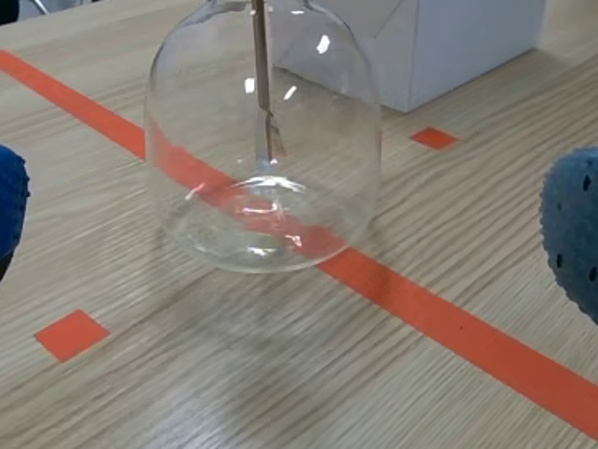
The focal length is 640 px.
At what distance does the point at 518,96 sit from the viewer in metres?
0.398

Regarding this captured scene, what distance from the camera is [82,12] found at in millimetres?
569

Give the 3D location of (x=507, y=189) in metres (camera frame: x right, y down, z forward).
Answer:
(0.097, -0.017, 0.312)

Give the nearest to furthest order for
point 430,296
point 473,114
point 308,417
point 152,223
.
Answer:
point 308,417
point 430,296
point 152,223
point 473,114

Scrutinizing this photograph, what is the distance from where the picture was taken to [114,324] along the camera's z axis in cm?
23.5

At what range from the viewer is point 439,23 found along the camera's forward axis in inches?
14.40

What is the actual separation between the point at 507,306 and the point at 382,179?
0.095 meters

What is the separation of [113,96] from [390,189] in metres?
0.201

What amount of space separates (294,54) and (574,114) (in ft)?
0.761

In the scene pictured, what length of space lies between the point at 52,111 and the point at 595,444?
0.333m

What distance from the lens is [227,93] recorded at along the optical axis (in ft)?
0.677

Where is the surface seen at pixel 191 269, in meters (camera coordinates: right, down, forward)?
(-0.044, 0.018, 0.262)

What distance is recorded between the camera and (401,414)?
206 millimetres

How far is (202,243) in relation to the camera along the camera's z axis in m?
0.234

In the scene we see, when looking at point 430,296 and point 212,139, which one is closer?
point 212,139

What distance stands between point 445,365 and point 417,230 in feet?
0.251

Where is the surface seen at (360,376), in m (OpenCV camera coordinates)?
(0.020, 0.050, 0.218)

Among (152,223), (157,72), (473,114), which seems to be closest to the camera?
(157,72)

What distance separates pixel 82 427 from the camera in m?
0.198

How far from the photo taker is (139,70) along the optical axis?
17.47 inches

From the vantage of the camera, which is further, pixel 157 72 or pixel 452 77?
pixel 452 77

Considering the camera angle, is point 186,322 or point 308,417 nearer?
point 308,417

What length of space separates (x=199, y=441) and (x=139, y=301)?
0.069 m
